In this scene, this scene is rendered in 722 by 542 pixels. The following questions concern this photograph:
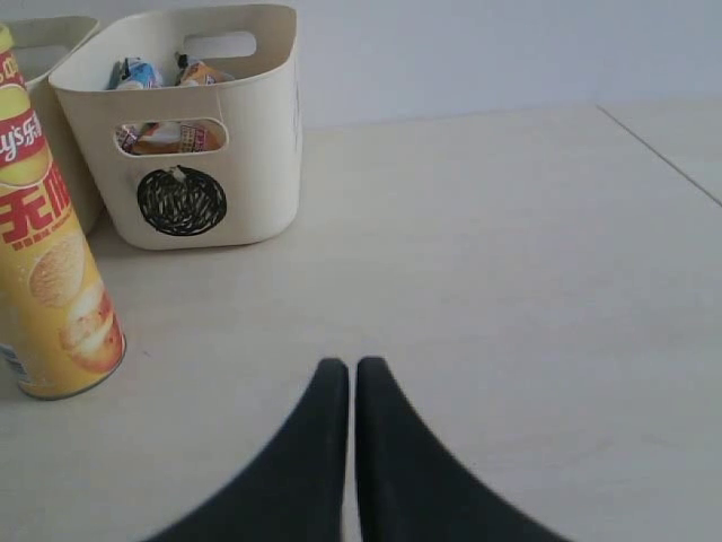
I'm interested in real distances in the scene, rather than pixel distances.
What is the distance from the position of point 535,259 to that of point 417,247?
9.2cm

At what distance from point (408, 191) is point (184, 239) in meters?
0.212

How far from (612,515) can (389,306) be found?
18.5cm

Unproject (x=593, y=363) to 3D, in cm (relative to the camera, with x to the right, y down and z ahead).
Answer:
(14.6, 7.2, 34.8)

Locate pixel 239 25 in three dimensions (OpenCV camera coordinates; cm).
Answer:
(-12.5, -23.1, 58.4)

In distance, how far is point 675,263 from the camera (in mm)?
425

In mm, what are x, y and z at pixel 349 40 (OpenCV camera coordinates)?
(-11, -229, 617)

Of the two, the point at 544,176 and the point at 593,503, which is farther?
the point at 544,176

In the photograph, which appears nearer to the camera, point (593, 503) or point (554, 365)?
point (593, 503)

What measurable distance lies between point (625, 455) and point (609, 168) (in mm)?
334

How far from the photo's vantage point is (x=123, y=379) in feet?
1.168

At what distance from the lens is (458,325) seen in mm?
380

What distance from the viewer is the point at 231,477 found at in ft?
0.970

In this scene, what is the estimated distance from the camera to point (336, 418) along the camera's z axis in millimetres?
90

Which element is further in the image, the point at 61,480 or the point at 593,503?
the point at 61,480

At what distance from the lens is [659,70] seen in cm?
66.9

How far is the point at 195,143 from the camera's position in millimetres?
418

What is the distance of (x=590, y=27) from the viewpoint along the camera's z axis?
2.074 feet

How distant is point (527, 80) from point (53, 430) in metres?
0.588

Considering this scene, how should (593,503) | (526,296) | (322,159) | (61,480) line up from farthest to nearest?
(322,159), (526,296), (61,480), (593,503)

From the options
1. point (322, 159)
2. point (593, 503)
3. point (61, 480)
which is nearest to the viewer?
point (593, 503)

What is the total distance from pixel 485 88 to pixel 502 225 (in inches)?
9.88

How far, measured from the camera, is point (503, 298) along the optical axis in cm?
40.0
